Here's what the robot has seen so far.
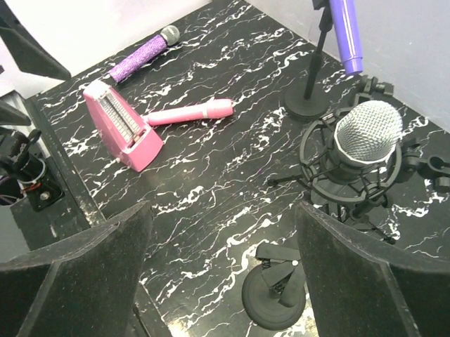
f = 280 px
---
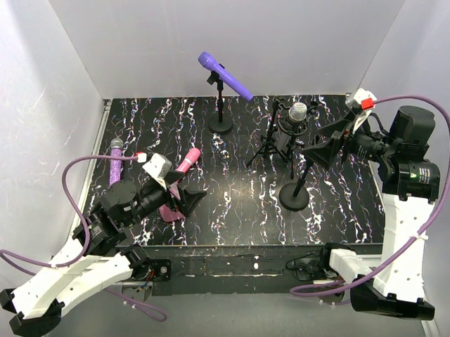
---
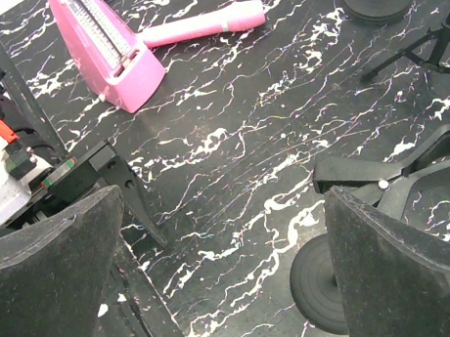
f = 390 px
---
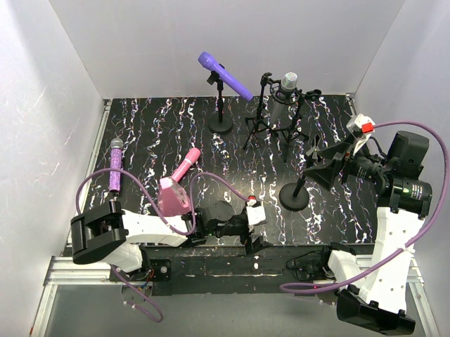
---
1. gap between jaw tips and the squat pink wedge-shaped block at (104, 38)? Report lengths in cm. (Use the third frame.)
43.2cm.
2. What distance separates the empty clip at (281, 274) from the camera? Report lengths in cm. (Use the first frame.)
21.1cm.
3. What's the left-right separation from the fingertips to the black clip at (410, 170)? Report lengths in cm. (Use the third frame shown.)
Right 8.6cm.
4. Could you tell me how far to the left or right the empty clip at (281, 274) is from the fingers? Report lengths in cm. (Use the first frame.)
Right 4.5cm.
